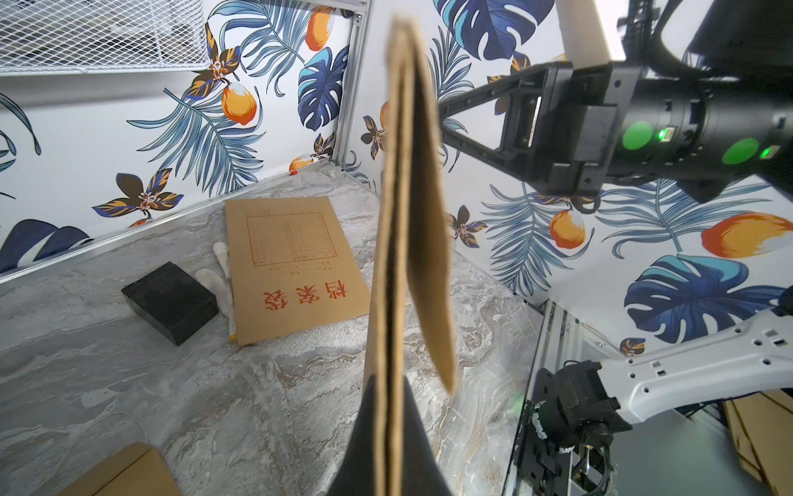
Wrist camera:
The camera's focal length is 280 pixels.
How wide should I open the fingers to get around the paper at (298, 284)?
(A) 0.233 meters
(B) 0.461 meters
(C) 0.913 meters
(A)
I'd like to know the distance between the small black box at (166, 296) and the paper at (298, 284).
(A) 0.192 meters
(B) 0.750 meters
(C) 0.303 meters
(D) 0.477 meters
(A)
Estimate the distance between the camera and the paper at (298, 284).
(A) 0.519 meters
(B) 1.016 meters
(A)
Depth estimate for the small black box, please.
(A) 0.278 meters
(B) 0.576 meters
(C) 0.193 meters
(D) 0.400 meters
(D)
